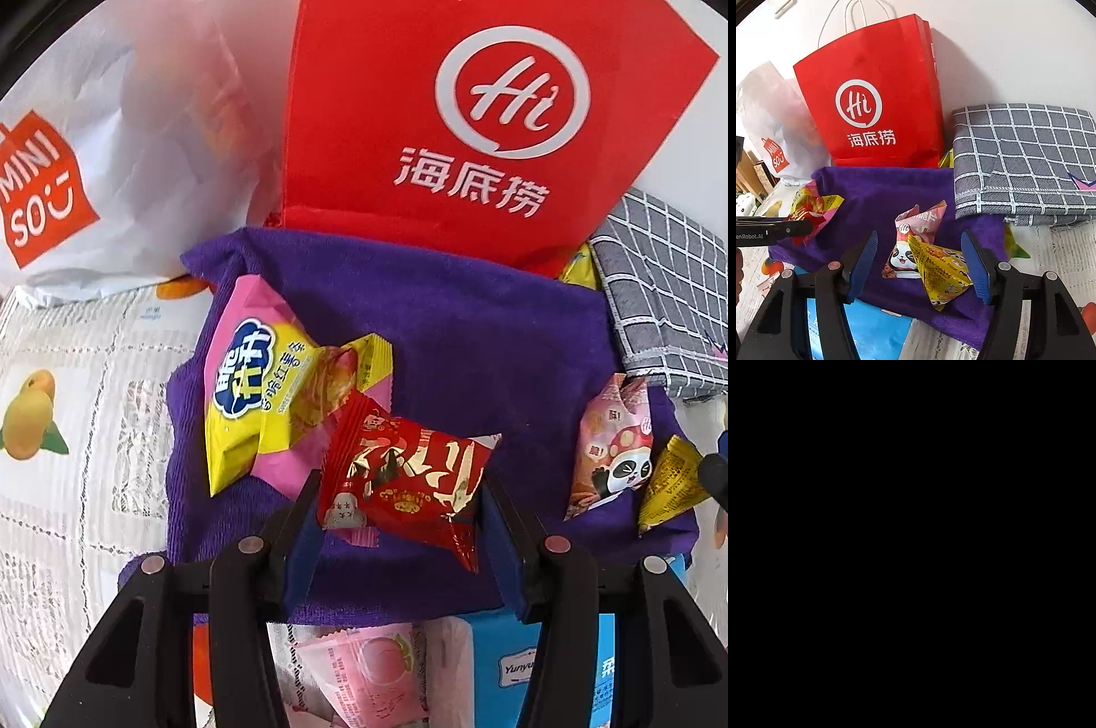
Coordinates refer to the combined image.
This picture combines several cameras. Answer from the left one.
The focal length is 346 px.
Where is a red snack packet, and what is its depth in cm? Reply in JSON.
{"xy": [410, 483], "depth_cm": 10.3}
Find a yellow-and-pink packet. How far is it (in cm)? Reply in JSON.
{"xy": [263, 394], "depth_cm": 11.8}
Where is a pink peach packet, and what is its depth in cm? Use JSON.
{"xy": [370, 674], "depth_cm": 11.5}
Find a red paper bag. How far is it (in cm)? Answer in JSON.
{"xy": [465, 112], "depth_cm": 13.4}
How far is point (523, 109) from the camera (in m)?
0.13
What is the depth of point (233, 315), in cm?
14.1
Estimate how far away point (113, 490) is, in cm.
13.2
